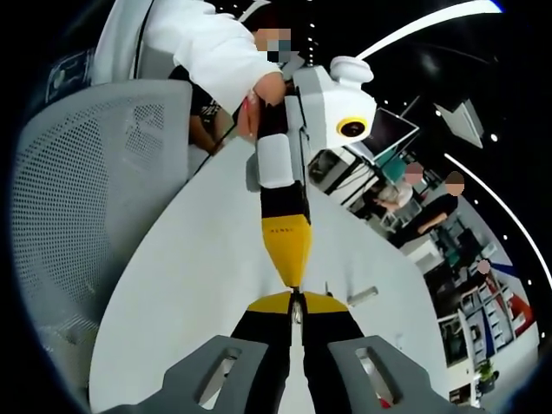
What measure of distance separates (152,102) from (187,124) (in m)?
0.08

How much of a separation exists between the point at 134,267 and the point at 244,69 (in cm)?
23.8

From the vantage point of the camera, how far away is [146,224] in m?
0.22

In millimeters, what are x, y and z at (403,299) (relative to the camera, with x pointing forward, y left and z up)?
(459, -429, -315)

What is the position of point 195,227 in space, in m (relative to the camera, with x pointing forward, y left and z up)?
(0.248, 0.117, -0.029)

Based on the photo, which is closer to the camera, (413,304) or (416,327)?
(416,327)

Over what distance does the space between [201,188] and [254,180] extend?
212 millimetres

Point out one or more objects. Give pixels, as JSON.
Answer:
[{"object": "small cotter pin", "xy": [296, 312]}]

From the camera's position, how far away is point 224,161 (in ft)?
1.30

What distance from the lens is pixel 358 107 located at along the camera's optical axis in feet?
0.39

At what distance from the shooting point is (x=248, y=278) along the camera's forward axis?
244 mm

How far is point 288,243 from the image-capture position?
105 mm

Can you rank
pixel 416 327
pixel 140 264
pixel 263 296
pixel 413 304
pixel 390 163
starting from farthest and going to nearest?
pixel 390 163
pixel 413 304
pixel 416 327
pixel 263 296
pixel 140 264

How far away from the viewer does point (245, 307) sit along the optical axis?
0.689 ft

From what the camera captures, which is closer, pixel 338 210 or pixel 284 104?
pixel 284 104

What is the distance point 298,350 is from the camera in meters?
0.20

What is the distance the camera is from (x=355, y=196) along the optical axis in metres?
2.20

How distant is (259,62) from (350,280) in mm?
423
